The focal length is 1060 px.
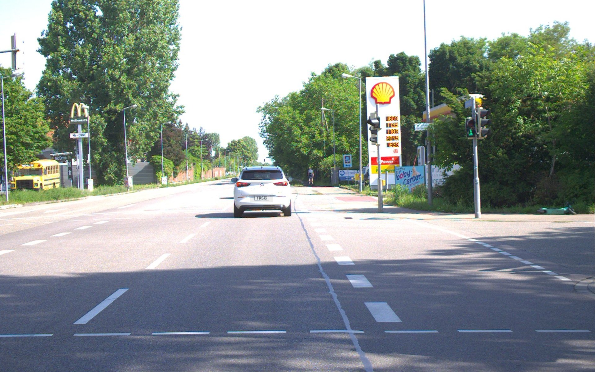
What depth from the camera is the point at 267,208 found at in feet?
107

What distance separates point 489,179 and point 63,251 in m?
20.1

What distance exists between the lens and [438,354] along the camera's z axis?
8904 mm

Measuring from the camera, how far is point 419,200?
4075 centimetres

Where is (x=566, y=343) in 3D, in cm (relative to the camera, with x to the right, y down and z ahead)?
(242, 143, 948)

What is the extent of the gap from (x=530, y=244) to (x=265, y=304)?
9190mm

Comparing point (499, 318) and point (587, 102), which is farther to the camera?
point (587, 102)

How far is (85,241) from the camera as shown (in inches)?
906

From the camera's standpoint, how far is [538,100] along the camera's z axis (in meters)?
36.3

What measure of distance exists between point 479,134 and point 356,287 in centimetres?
1731

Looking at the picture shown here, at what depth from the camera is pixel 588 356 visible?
29.1 ft

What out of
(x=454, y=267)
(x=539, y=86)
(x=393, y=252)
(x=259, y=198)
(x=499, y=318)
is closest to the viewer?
(x=499, y=318)

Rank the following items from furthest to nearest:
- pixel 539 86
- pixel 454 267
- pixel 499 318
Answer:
pixel 539 86
pixel 454 267
pixel 499 318

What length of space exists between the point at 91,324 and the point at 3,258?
8938 millimetres

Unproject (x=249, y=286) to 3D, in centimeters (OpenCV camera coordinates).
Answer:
(-61, 136, 1399)

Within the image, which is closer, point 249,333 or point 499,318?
point 249,333

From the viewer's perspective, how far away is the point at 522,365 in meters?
8.45

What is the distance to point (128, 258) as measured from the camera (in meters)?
18.6

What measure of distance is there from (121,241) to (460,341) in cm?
1449

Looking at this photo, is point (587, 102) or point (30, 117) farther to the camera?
point (30, 117)

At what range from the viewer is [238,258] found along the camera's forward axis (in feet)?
60.1

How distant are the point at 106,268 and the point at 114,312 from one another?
542 centimetres

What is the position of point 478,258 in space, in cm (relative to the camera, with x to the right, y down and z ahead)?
(305, 125, 1768)
